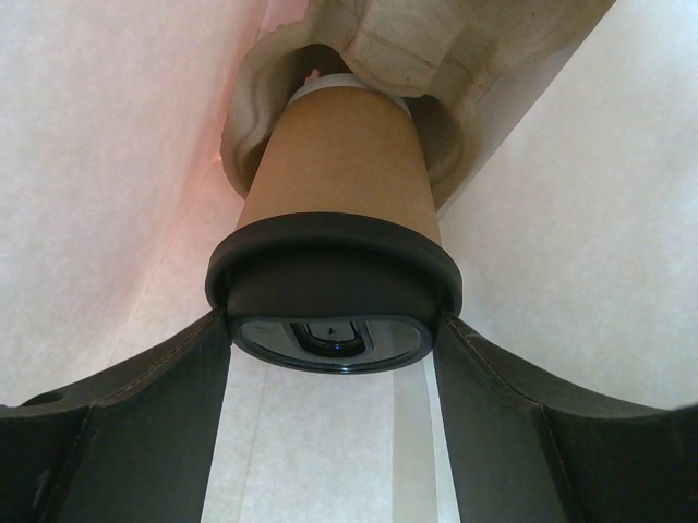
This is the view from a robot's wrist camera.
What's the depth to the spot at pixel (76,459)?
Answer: 6.3 centimetres.
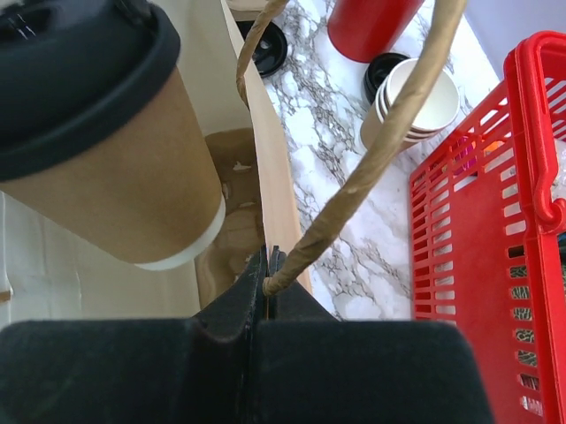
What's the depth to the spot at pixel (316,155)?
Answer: 47.4 centimetres.
